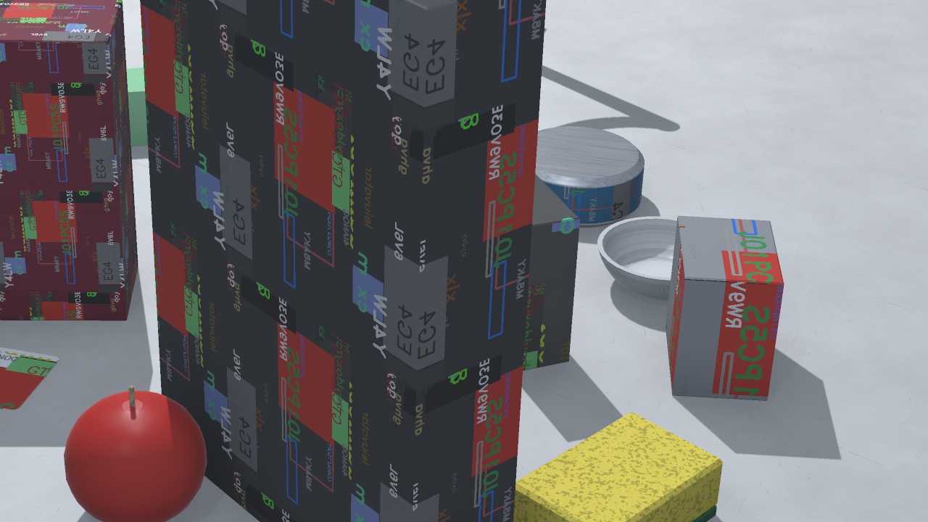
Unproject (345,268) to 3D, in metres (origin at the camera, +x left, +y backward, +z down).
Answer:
(0.048, -0.724, 0.003)

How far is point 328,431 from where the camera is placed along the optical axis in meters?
0.77

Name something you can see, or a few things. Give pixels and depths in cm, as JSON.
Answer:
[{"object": "can", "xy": [591, 172], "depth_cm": 111.4}]

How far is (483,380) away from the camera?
2.420ft

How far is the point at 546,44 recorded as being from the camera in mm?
1390

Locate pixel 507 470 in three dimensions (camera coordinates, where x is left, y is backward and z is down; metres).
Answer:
(-0.019, -0.773, 0.091)

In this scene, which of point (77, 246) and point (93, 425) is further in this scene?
point (77, 246)

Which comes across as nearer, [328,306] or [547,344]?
[328,306]

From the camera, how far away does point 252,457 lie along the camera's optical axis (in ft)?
2.74

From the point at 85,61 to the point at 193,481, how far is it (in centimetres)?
24.1

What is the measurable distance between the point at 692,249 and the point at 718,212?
206mm

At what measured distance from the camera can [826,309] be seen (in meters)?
1.04

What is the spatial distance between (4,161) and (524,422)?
1.020ft

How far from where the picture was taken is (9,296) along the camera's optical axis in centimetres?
99.3

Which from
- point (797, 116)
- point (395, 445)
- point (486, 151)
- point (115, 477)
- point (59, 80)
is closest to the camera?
point (486, 151)

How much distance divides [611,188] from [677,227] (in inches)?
5.31

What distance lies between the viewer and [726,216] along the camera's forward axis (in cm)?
114.5

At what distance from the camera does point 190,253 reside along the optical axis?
2.693 feet
